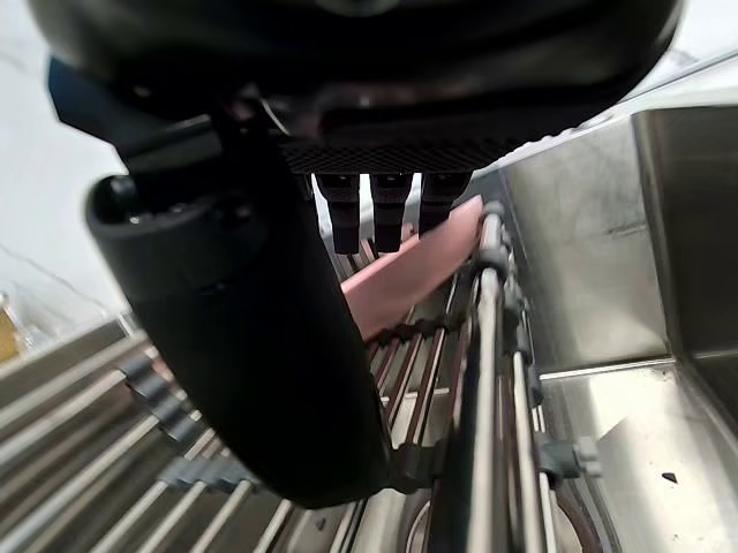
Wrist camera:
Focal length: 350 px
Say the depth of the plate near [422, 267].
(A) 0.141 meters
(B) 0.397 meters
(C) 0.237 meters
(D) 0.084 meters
A
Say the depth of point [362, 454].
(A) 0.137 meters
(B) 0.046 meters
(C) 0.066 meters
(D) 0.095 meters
C
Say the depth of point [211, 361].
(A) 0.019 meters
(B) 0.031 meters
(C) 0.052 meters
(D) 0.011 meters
C
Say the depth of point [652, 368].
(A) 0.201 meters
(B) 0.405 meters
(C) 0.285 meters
C
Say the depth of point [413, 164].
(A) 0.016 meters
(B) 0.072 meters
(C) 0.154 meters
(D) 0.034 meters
B
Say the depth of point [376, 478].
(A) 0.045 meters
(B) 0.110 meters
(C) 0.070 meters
C
